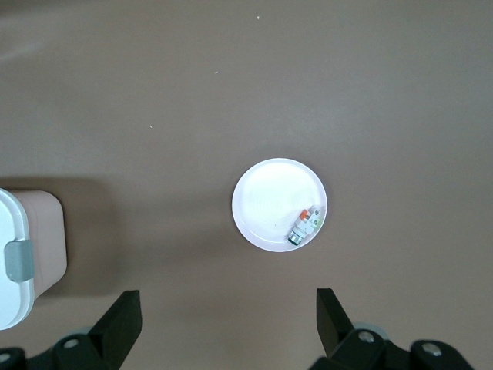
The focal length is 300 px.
The plate at pixel (280,188) lies ahead of the gripper tips, along the gripper axis, by 432 mm.
The horizontal and vertical correction to target the plate at pixel (280,188) is 78 mm right and 5 mm up.
